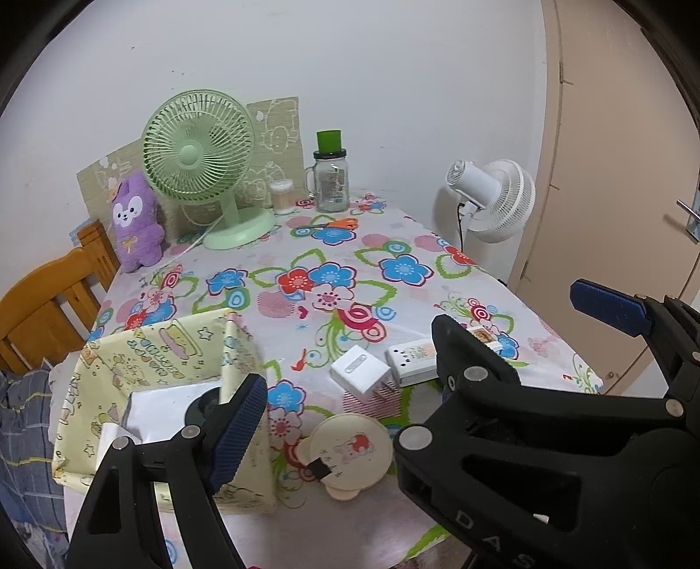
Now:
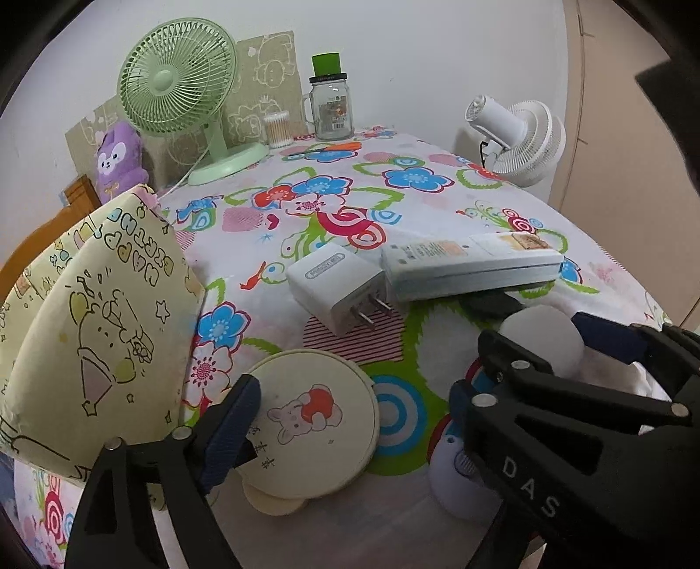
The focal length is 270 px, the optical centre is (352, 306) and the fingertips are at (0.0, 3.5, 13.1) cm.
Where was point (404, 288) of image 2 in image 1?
[404, 381]
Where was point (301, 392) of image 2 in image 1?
[350, 436]
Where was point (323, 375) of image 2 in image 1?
[362, 427]
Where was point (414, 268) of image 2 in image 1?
[409, 369]
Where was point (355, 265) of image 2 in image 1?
[374, 364]
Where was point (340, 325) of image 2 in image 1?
[365, 397]
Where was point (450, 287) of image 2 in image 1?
[429, 376]
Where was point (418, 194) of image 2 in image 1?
[407, 289]
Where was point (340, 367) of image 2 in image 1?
[370, 423]
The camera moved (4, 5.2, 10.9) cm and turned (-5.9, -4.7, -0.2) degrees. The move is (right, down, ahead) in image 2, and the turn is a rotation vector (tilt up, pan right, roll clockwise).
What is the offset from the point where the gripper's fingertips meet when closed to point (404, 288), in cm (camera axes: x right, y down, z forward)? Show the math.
Same point in image 1: (404, 381)
Lens distortion: too large to triangulate
Depth ≈ 14.4 cm
Right of the camera = (x − centre x) × depth / focal length = (404 − 352) × 14.4 / 270 = 2.8 cm
Down from the camera = (y − centre y) × depth / focal length = (288 − 306) × 14.4 / 270 = -1.0 cm
From the fingertips = (right, down, depth) − fingertips = (2.8, -1.0, 14.4) − (0.0, 3.5, 13.1) = (2.8, -4.5, 1.3) cm
Is that point where the fingertips would close? no
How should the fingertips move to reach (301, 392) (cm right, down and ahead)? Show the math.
Same point in image 1: (350, 436)
Lens distortion: small
With the camera's turn undone = (350, 436) rotated by (5.9, 4.7, 0.2) degrees = (371, 404)
Shift in x = 371 − 301 = 70 px
Pixels from centre = 371 − 352 = 19 px
Depth = (focal length × move right − pixels from centre × move ahead) / shift = (270 × 4 − 19 × 10.9) / 70 = (1080 − 207.1) / 70 = 872.9 / 70 = 12.5 cm
Right of the camera ≈ -2.5 cm
Down from the camera ≈ 4.2 cm
From the fingertips = (right, down, depth) − fingertips = (-2.5, 4.2, 12.5) − (0.0, 3.5, 13.1) = (-2.5, 0.7, -0.6) cm
Is that point where the fingertips would close? maybe
